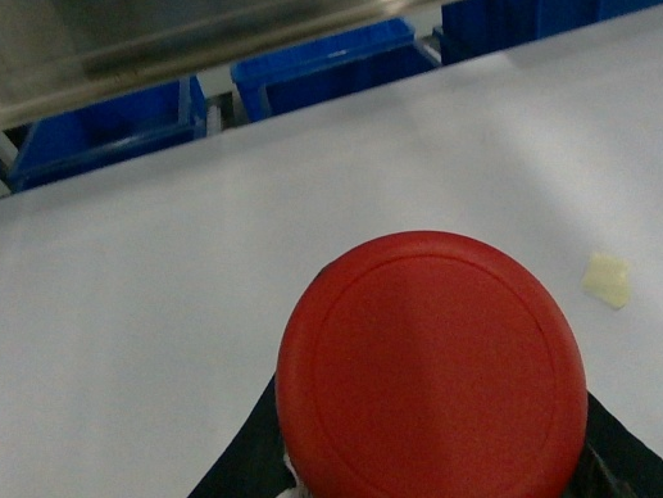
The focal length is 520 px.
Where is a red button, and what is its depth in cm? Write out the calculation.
Location: (434, 376)
Endpoints: (278, 364), (581, 364)
Size in pixels = 581 - 278 = 303 px
True size ≈ 3.8 cm
Distance = focal length × true size / size in pixels = 520 × 3.8 / 303 = 6.5 cm
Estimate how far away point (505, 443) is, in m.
0.061
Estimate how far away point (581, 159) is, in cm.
35.8
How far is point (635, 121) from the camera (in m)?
0.376
